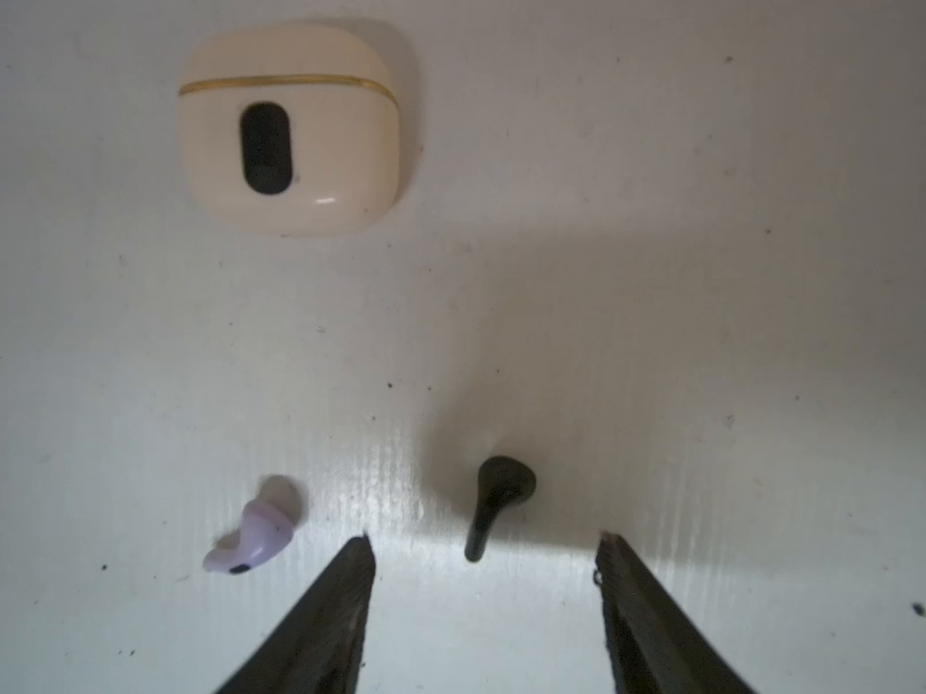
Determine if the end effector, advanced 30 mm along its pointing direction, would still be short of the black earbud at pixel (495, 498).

No

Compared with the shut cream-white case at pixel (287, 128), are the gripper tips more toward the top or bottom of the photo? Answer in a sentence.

The gripper tips are nearer the bottom of the photo than the shut cream-white case at pixel (287, 128).

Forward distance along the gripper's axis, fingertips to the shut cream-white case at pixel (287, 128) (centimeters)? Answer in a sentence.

Along where the gripper points, the separation between its tips and the shut cream-white case at pixel (287, 128) is 3.7 cm.

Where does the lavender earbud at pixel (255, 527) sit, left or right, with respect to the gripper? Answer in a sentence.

Horizontally, the lavender earbud at pixel (255, 527) is offset from the gripper to the left.

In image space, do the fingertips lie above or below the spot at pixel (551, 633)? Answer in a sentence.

In the photo, the fingertips are above the spot at pixel (551, 633).

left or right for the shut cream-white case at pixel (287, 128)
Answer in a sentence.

The shut cream-white case at pixel (287, 128) lies to the gripper's left.

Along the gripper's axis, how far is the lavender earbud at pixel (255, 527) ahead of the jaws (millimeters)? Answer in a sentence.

Ignoring sideways offset, the lavender earbud at pixel (255, 527) is ahead of the fingertips along the gripper's pointing direction by 14 mm.

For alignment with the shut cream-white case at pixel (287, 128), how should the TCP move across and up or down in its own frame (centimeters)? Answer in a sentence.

Aligning the claw with the shut cream-white case at pixel (287, 128) in the gripper's frame takes 4.3 cm left and 8.7 cm up.

